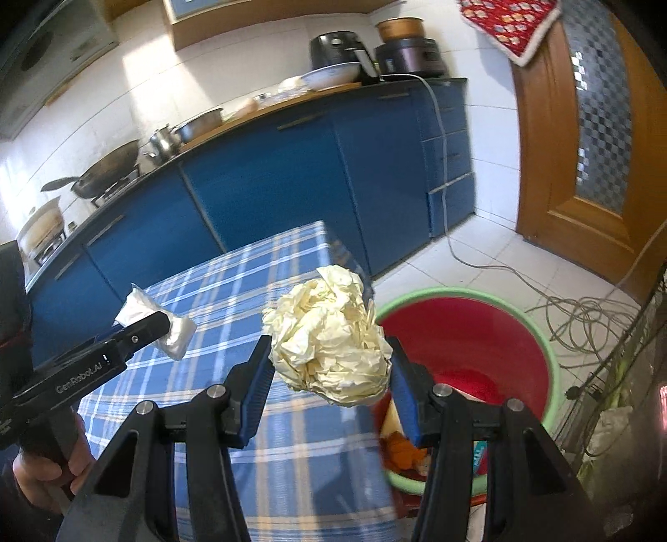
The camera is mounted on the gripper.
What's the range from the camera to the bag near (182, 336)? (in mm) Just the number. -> 160
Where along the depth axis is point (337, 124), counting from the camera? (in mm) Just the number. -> 708
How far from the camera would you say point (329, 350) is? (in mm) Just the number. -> 95
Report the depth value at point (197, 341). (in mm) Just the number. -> 325
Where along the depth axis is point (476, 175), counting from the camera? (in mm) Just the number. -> 1128
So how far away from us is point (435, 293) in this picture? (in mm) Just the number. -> 302
